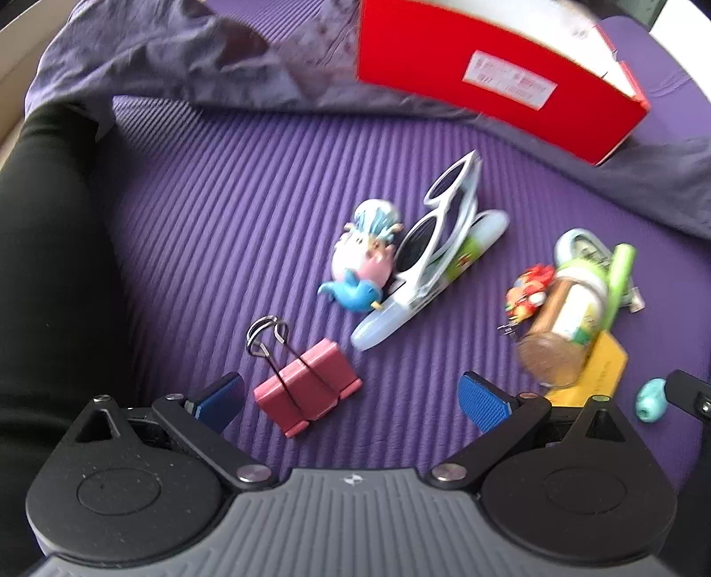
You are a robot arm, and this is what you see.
When you look at this photo, can you tell me which of the two, the spot at pixel (169, 333) or the spot at pixel (484, 136), is positioned farther away from the camera that took it?
The spot at pixel (484, 136)
When you look at this photo, can you tell me which of the two, the spot at pixel (493, 402) or the spot at pixel (538, 343), is positioned farther away from the camera that took it?
The spot at pixel (538, 343)
When you look at this photo, can you tell me which of the two, the spot at pixel (553, 378) or the spot at pixel (306, 19), is positioned farther away from the camera that took it?
The spot at pixel (306, 19)
What's the depth of the spot at pixel (615, 132) in this frame?
Approximately 21.8cm
